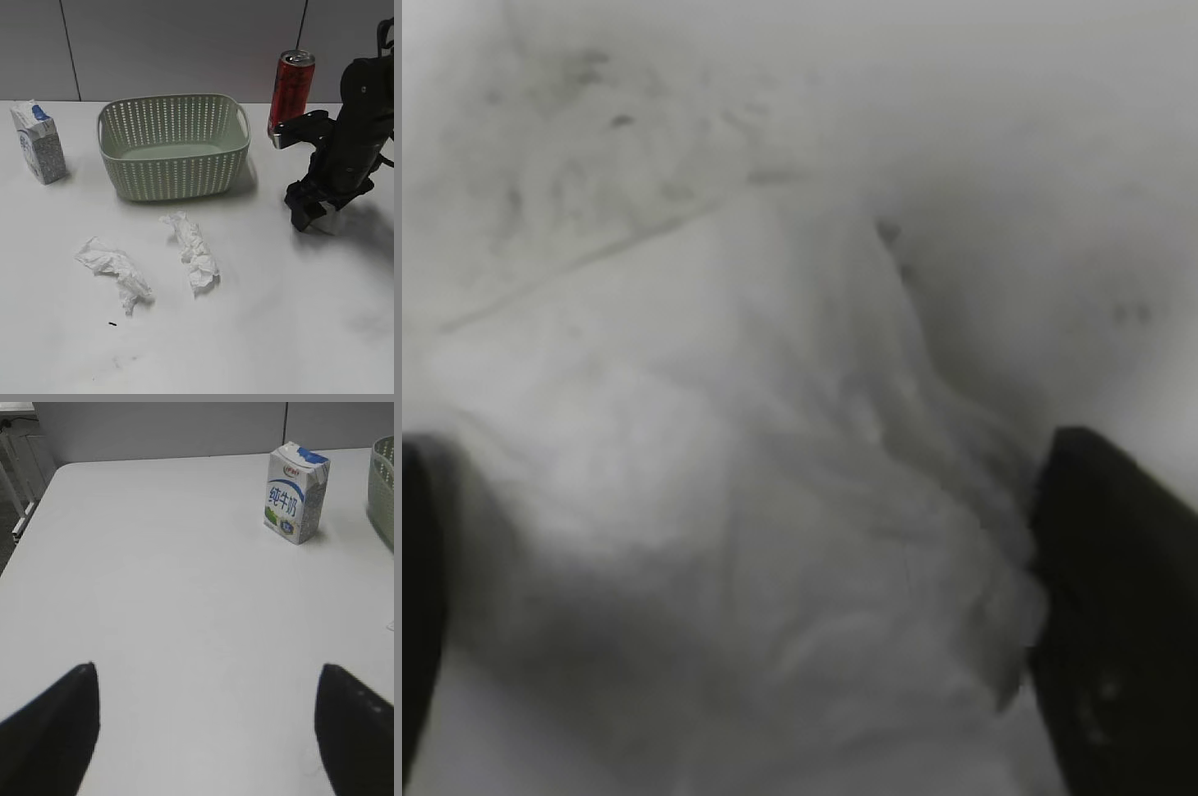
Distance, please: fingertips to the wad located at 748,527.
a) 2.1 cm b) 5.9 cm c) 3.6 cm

a

